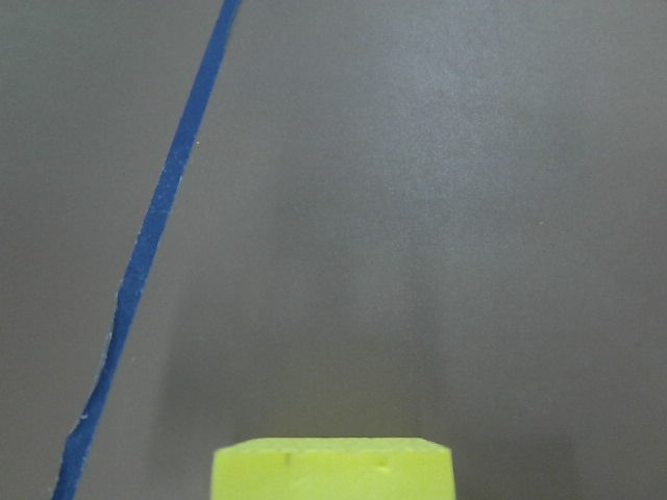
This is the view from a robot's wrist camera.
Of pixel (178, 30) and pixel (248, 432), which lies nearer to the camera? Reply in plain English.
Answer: Pixel (248, 432) is closer.
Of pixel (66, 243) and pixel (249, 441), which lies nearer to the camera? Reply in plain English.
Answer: Pixel (249, 441) is closer.
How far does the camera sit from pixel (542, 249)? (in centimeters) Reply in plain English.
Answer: 20.0 centimeters.
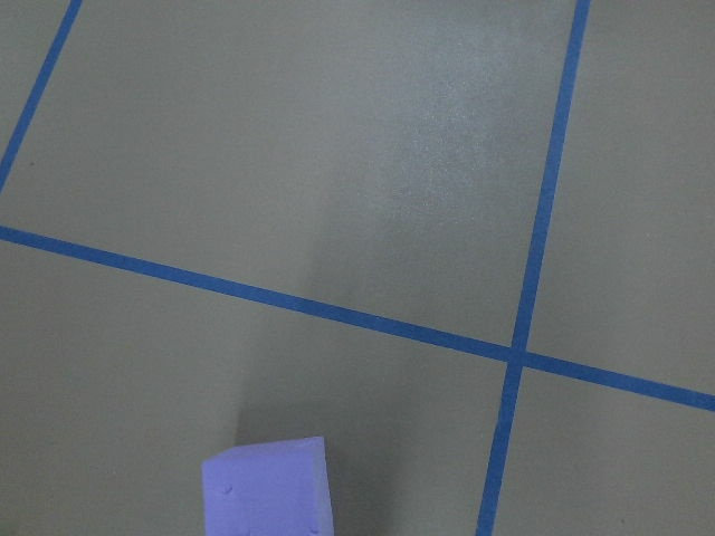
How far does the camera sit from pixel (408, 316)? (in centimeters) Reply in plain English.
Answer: 35.4 centimeters.
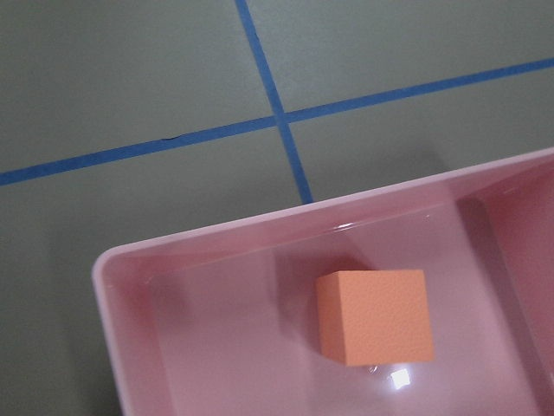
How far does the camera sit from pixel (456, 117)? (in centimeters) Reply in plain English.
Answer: 38.4 centimeters.
